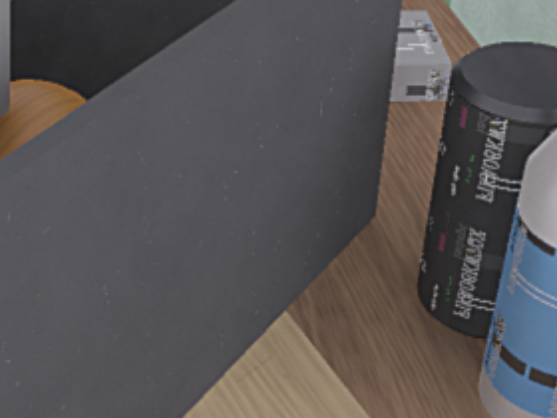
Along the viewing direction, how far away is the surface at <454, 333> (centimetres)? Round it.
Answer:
Its depth is about 55 centimetres.
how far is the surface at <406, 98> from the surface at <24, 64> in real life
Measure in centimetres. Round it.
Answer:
~23 centimetres
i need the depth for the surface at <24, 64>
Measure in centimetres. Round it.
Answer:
Roughly 70 centimetres.
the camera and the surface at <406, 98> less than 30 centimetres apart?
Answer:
No
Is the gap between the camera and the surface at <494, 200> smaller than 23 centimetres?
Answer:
No
